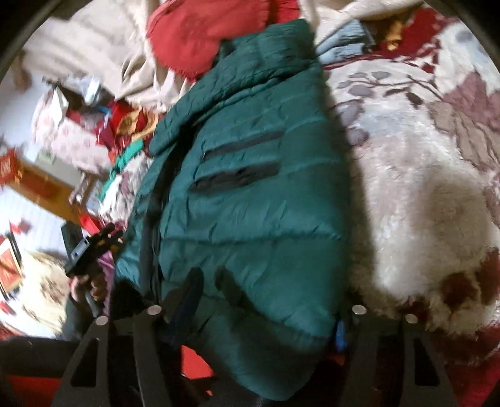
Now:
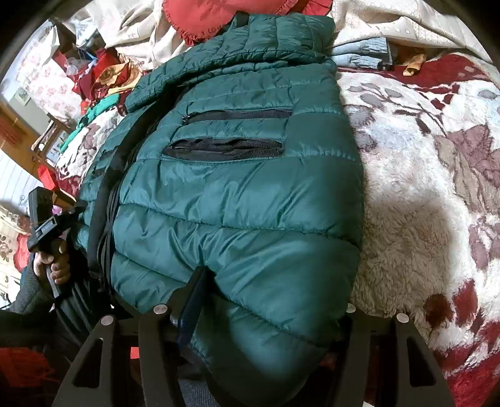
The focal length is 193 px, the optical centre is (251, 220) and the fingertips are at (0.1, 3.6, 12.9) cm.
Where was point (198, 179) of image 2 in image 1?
[217, 208]
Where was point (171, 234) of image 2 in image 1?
[202, 256]
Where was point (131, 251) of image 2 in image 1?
[174, 277]
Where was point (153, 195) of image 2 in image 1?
[186, 228]
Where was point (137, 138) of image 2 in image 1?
[167, 180]
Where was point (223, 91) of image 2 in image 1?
[228, 124]
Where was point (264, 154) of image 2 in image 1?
[264, 176]
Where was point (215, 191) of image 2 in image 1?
[227, 214]
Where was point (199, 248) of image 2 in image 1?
[222, 265]
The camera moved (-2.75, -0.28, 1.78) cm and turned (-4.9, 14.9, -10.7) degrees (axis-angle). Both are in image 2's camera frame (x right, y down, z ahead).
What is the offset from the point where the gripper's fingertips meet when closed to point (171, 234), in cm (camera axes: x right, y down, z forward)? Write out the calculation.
In image 1: (202, 256)
Lens distortion: too large to triangulate
Estimated depth ≈ 12.4 cm
Right of the camera ≈ -5.5 cm
Down from the camera ≈ 1.0 cm
From the fingertips = (right, down, depth) - fingertips = (-5.5, 1.0, 12.4) - (0.1, 3.6, 12.9) = (-5.6, -2.6, -0.5) cm
Between the fingers? no
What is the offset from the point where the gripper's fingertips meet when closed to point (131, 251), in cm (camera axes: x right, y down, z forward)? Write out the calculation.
In image 1: (174, 277)
Lens distortion: too large to triangulate
Estimated depth ≈ 14.2 cm
Right of the camera ≈ -10.4 cm
Down from the camera ≈ 2.6 cm
From the fingertips = (right, down, depth) - fingertips = (-10.4, 2.6, 14.2) - (0.1, 3.6, 12.9) = (-10.5, -1.0, 1.3) cm
Between the fingers? no
